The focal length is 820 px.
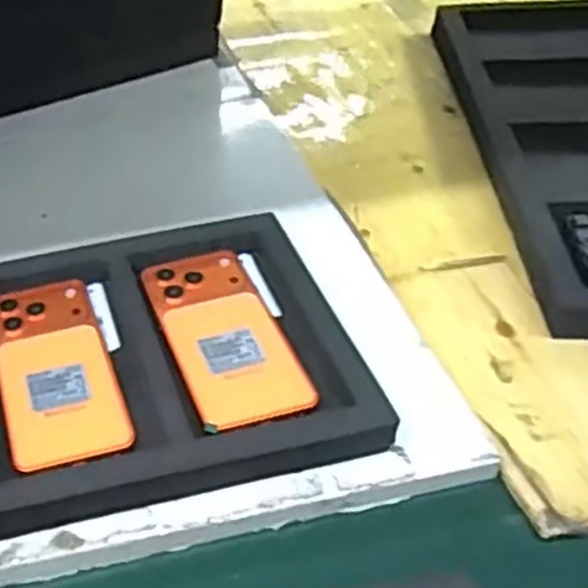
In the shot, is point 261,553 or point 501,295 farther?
point 501,295

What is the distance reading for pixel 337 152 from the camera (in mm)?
780

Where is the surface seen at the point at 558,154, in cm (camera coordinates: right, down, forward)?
(21.4, -11.4, 75.6)

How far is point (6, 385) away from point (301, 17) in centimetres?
64.8

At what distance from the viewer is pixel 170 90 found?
0.826 m

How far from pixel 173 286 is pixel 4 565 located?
0.234 metres

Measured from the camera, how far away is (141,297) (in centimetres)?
57.8

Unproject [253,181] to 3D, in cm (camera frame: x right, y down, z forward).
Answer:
(-3.7, -9.4, 70.3)

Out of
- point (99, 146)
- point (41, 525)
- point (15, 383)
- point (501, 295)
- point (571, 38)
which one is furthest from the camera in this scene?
point (571, 38)

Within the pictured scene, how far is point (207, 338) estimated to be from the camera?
1.806 ft

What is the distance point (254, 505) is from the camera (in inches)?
18.99

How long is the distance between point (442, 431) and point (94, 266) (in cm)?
26.8

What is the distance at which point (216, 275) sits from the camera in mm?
600

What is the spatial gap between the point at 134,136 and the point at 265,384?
0.332m

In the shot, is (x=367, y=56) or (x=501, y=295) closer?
(x=501, y=295)

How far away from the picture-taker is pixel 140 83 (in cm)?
83.6

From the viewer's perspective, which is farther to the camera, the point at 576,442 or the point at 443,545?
the point at 576,442

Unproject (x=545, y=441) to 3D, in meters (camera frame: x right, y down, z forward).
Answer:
(0.153, 0.094, 0.552)

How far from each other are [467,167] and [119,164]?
0.311 m

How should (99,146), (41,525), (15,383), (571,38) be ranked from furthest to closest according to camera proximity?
1. (571,38)
2. (99,146)
3. (15,383)
4. (41,525)

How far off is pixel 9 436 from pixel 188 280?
180mm

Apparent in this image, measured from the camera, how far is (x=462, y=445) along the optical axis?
1.720ft

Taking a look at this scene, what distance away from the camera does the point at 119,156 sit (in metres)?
0.726
